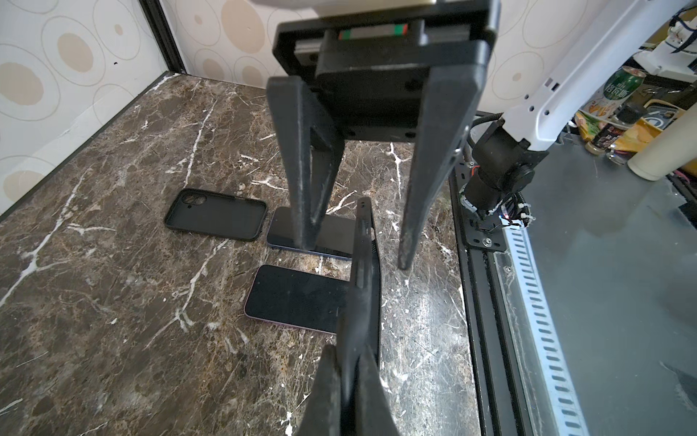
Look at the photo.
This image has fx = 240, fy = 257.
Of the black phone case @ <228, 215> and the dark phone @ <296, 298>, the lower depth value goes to the dark phone.
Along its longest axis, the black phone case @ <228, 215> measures 15.3 centimeters.
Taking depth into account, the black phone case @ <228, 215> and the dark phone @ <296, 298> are 17.8 centimeters apart.
